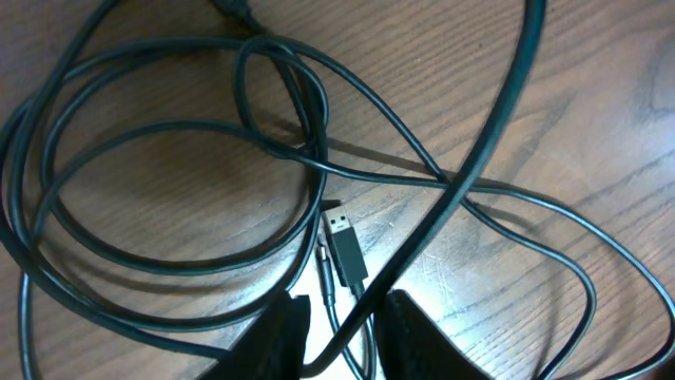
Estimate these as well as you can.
> Which object has the greater depth, the surface at (635, 103) or the surface at (385, 42)?
Looks like the surface at (635, 103).
> what is distance of the surface at (250, 59) to the camera
Give it in meters. Round it.
That's 0.17 meters.
> does the surface at (480, 337) exceed 0.1 meters in distance from the camera
Return a boolean.
true
> For the log: distance between the surface at (385, 42) and the surface at (480, 337)? Give it in meters. Round it.
I'd say 0.18 meters.
